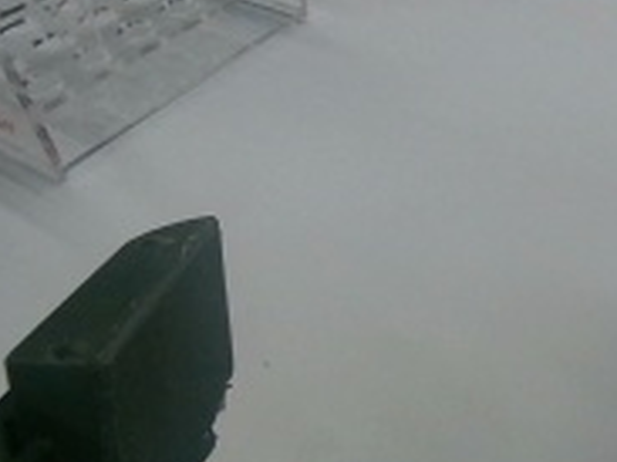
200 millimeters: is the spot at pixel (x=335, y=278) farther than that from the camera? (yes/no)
Yes

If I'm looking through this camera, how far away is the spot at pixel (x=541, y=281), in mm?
Depth: 234 millimeters.

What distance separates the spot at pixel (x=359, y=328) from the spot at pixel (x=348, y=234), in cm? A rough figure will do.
Approximately 4 centimeters.

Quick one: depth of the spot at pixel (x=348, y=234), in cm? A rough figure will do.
I'd say 26 centimeters.

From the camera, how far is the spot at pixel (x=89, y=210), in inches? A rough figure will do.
The camera is 12 inches from the spot at pixel (x=89, y=210).

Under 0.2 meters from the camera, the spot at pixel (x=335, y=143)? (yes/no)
No

